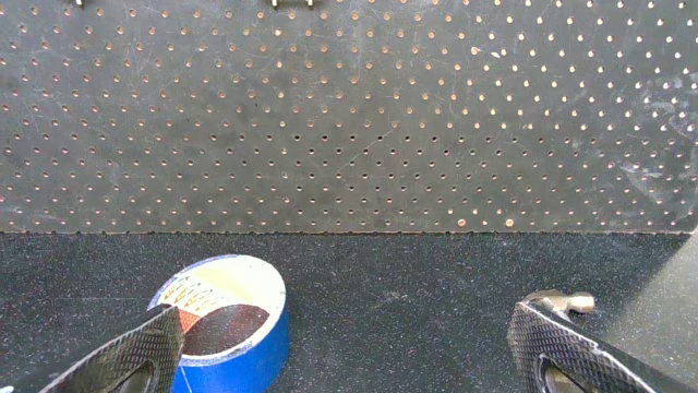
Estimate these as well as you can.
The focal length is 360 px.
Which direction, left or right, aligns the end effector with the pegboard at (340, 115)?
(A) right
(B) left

(B) left

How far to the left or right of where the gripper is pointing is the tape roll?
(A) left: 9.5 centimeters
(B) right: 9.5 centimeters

(A) left: 9.5 centimeters

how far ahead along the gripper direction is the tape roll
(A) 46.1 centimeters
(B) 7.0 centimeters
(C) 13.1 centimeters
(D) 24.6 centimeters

(C) 13.1 centimeters

